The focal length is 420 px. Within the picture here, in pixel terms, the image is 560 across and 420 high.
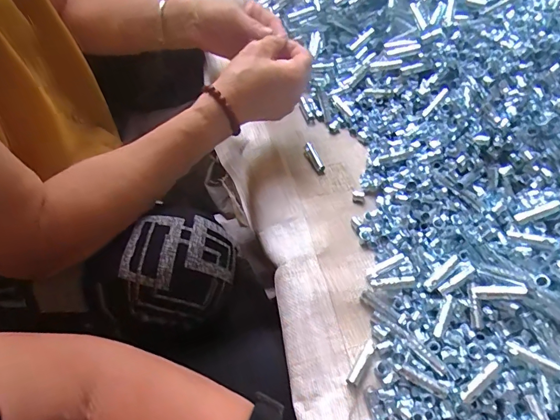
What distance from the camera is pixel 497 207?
40.9 centimetres

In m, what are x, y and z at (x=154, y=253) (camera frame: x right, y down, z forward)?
(-0.108, 0.037, 0.358)

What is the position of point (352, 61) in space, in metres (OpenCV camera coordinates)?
(0.099, -0.202, 0.564)

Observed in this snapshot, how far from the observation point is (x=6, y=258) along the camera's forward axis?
0.363m

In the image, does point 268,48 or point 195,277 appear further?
point 268,48

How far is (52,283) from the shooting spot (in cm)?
39.6

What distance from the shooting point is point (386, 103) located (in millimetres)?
518

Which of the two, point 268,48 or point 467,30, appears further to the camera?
point 467,30

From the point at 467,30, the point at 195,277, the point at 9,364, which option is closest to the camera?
the point at 9,364

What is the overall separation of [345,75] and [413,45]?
9.3 centimetres

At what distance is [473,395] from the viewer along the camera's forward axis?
1.041 feet

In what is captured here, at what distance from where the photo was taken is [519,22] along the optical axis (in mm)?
455

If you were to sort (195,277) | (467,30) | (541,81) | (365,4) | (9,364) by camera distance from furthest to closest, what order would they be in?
(365,4) > (467,30) > (541,81) > (195,277) > (9,364)

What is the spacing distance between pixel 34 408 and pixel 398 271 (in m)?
0.299

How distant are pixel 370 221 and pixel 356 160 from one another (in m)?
0.098

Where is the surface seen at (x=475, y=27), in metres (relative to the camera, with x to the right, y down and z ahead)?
(0.229, -0.214, 0.485)

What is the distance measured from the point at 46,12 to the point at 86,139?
0.151 meters

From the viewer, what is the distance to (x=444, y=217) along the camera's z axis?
418mm

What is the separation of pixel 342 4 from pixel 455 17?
15.4 centimetres

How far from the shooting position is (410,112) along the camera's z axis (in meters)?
0.500

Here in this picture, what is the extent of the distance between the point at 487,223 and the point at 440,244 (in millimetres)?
51

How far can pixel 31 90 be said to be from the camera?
1.325 feet

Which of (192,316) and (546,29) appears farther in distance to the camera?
(546,29)
